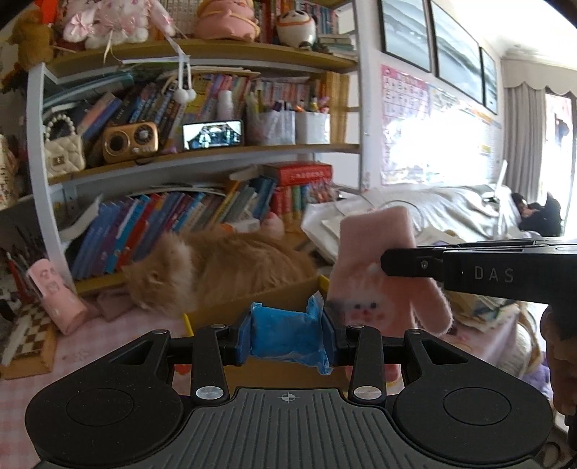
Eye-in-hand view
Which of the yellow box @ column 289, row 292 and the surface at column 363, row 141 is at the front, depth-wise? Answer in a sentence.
Out of the yellow box @ column 289, row 292 and the surface at column 363, row 141, closest to the camera is the yellow box @ column 289, row 292.
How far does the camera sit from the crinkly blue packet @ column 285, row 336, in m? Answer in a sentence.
The z-distance from the camera to the crinkly blue packet @ column 285, row 336 is 0.130 metres.
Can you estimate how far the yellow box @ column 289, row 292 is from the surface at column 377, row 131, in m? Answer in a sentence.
The actual distance between the surface at column 377, row 131 and the yellow box @ column 289, row 292 is close to 1.154 metres.
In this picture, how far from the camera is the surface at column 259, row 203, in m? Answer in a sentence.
In this image, the depth of the surface at column 259, row 203 is roughly 0.810 metres.
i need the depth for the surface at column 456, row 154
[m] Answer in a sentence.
The surface at column 456, row 154 is at a depth of 1.718 metres.
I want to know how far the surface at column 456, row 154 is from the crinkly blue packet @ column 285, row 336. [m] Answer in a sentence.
The crinkly blue packet @ column 285, row 336 lies at a distance from the surface at column 456, row 154 of about 2.191 metres.
